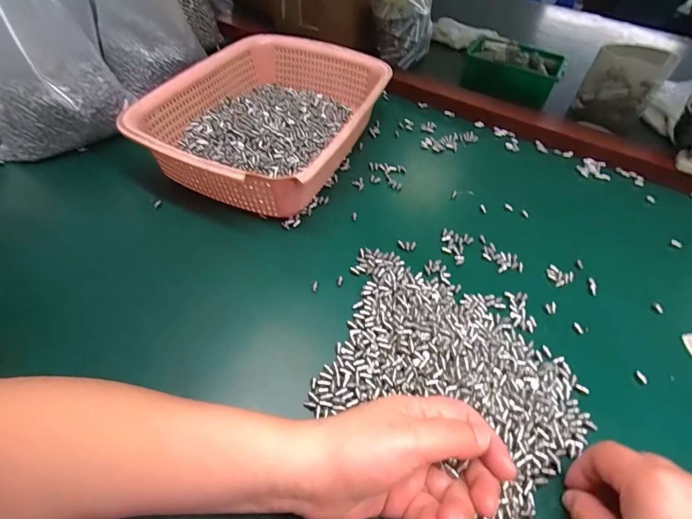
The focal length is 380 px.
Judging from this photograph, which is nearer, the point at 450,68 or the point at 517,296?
the point at 517,296

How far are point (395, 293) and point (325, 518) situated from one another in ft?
0.616

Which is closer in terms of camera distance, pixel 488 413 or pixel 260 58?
pixel 488 413

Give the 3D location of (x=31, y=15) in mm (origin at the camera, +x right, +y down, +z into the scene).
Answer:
(-296, -230, 357)

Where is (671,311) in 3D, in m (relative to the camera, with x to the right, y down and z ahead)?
(0.310, 0.050, 0.361)

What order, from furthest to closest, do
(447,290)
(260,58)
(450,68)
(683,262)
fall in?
(450,68) > (260,58) > (683,262) > (447,290)

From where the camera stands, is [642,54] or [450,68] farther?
[450,68]

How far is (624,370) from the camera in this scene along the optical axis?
32.3cm

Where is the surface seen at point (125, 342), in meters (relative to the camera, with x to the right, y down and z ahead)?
(-0.548, 0.206, 0.942)

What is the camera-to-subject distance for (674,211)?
1.501 ft

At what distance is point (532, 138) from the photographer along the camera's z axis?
53.9 cm

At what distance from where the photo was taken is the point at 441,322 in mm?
323

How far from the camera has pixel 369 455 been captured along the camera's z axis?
0.632 feet

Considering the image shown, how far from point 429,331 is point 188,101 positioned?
38.4 centimetres

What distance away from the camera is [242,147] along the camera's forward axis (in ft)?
1.420

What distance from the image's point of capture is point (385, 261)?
0.376m

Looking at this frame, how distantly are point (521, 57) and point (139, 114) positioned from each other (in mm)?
553

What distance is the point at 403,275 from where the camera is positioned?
0.365 meters

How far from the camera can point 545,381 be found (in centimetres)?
30.3

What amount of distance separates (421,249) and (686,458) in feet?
0.857

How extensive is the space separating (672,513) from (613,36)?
986 millimetres

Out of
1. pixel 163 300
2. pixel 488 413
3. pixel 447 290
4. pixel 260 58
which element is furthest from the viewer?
pixel 163 300

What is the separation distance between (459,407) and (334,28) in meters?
0.629
